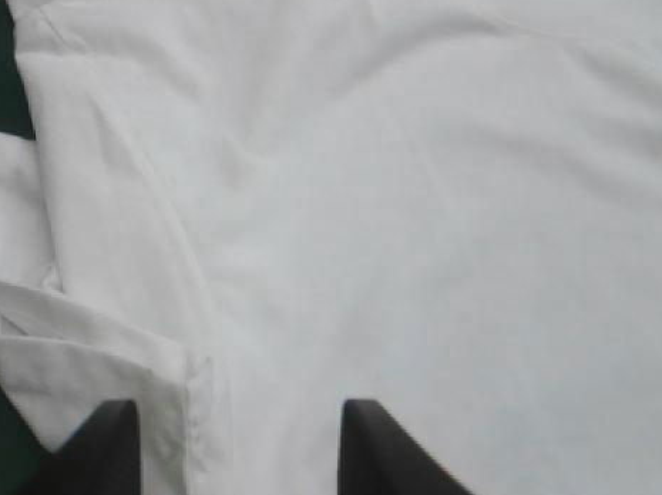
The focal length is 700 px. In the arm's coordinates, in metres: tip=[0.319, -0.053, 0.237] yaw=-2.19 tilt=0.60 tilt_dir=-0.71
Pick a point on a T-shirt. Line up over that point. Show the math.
T-shirt: pixel (309, 185)
Going straight down, the gripper lands at: (225, 442)
Offset right in the picture ≈ 0.040 m
Offset up in the picture ≈ 0.106 m
Picture right, in the arm's axes = (cos(yaw), sin(yaw)) = (cos(-2.19), sin(-2.19)) = (-0.580, -0.814)
Picture up, in the arm's axes = (-sin(yaw), cos(yaw)) = (0.814, -0.580)
Move = offset right × picture right + offset up × picture up = 0.040 × (-0.580, -0.814) + 0.106 × (0.814, -0.580) = (0.063, -0.094) m
Goal = tip + move = (0.319, -0.053) + (0.063, -0.094) = (0.382, -0.147) m
Distance to move = √(0.063² + (-0.094)²) = 0.113 m
Lined up before moving (within 0.02 m)? 0.113 ≥ 0.02, so no
